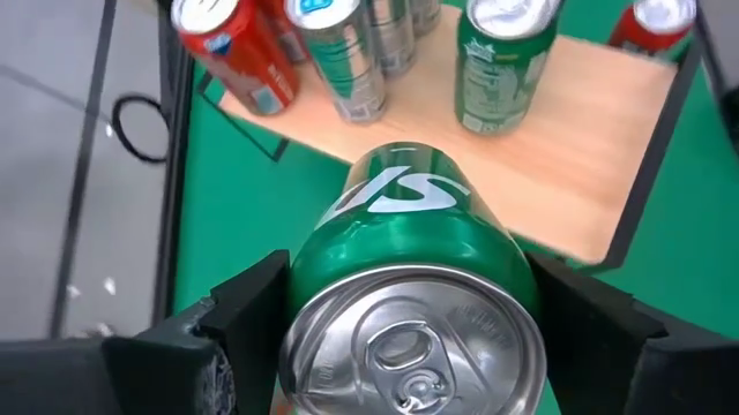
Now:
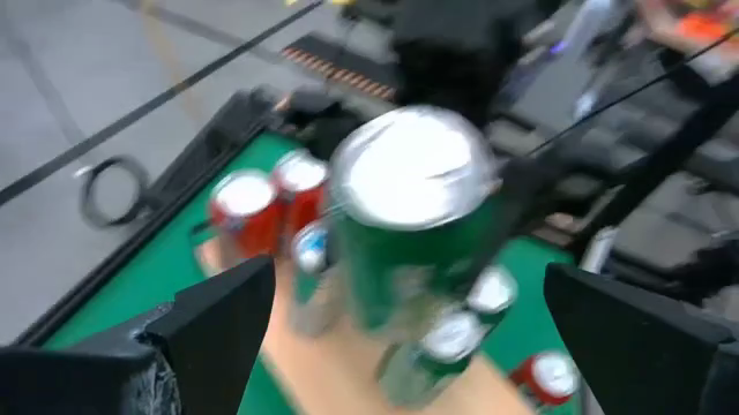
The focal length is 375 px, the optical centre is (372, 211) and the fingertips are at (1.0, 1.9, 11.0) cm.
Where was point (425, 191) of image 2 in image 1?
out of view
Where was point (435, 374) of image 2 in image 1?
[519, 67]
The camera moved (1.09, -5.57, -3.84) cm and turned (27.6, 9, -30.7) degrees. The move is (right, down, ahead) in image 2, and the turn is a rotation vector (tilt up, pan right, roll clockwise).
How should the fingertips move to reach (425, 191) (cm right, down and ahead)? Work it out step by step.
In image 1: out of view, so can't triangulate
Depth by eye ≈ 13.0 cm
Right of the camera = (x − centre x) × depth ÷ focal length = (425 − 372) × 13.0 ÷ 375 = 1.8 cm
Down from the camera = (y − centre y) × depth ÷ focal length = (191 − 211) × 13.0 ÷ 375 = -0.7 cm
From the fingertips = (right, down, depth) − fingertips = (1.8, -0.7, 13.0) − (1.0, 1.9, 11.0) = (0.8, -2.6, 2.0) cm
Between the fingers? no
